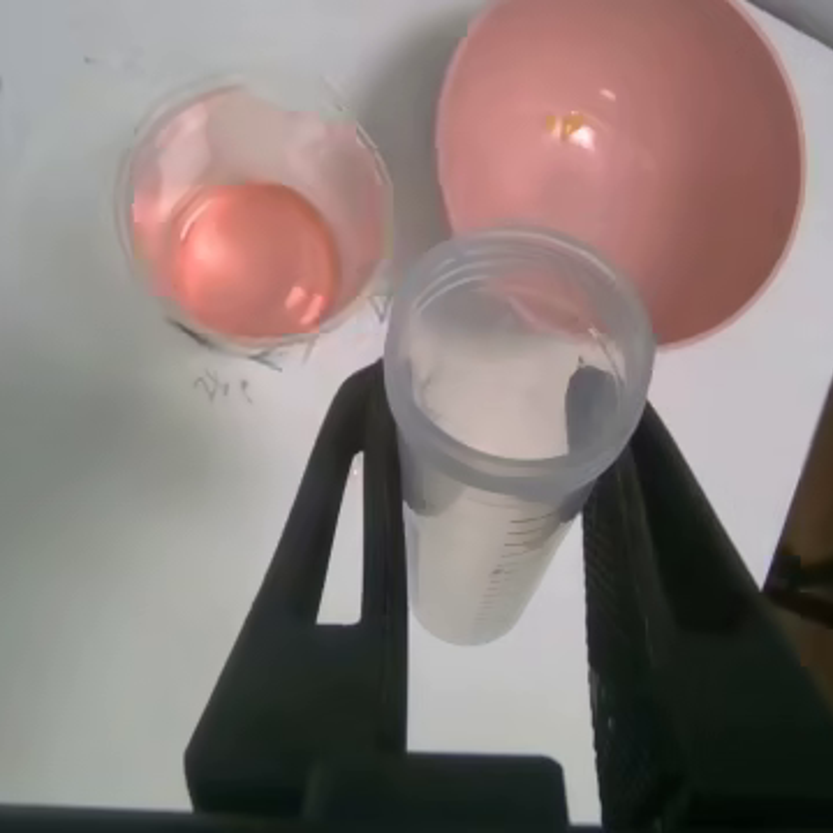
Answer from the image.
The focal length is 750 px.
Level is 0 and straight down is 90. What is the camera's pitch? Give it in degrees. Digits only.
77
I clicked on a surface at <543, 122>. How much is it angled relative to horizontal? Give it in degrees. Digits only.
20
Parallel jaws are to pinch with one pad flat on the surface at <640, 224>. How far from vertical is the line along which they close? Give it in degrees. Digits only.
15
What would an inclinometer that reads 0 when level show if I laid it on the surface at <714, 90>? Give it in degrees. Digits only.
65
